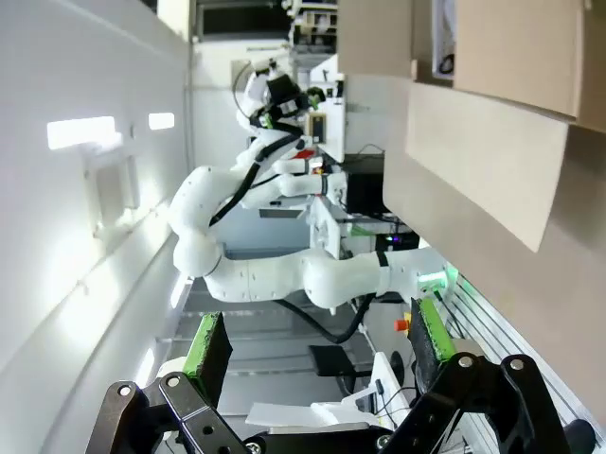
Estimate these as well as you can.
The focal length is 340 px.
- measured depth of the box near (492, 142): 32.8 centimetres.
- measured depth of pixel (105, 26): 255.8 centimetres.
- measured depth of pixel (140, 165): 376.0 centimetres.
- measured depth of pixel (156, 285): 422.3 centimetres.
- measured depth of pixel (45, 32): 171.6 centimetres.
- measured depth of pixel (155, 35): 381.0 centimetres.
